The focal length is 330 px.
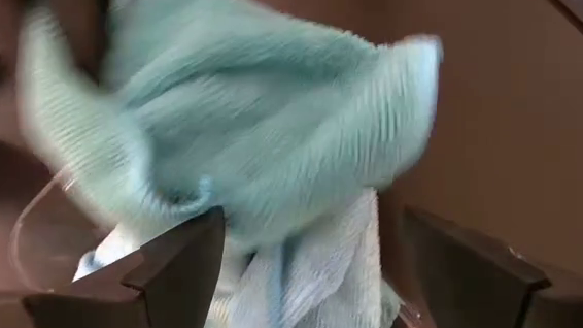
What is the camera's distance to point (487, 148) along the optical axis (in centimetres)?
25.5

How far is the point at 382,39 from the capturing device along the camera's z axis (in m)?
0.29

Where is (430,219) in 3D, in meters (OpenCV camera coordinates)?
(0.038, 0.015, 0.092)

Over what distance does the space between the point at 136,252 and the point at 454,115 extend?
0.26 metres

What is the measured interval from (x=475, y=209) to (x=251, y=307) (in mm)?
195

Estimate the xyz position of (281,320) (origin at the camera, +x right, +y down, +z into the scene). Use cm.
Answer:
(-0.4, 5.8, 12.3)

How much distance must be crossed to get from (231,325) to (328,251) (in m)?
0.05

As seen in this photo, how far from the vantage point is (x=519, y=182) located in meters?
0.24

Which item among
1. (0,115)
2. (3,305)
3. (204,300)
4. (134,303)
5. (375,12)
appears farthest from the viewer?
(0,115)

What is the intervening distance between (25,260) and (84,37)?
12.95 inches

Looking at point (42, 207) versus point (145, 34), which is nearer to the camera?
point (145, 34)

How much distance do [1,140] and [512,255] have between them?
47.7 cm

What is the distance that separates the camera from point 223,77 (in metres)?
0.11

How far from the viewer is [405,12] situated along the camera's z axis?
29.6 centimetres

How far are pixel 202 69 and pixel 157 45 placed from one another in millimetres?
19

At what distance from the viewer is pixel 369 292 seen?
0.436 ft

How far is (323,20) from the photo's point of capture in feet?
1.02

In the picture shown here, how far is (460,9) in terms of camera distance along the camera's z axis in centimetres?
28.6

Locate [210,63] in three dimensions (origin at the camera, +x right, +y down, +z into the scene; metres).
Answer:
(-0.026, -0.032, 0.107)

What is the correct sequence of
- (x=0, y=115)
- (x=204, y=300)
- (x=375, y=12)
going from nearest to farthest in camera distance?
(x=204, y=300)
(x=375, y=12)
(x=0, y=115)

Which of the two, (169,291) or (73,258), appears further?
(73,258)

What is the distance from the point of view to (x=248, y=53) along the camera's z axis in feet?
0.35

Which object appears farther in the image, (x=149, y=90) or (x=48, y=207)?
(x=48, y=207)
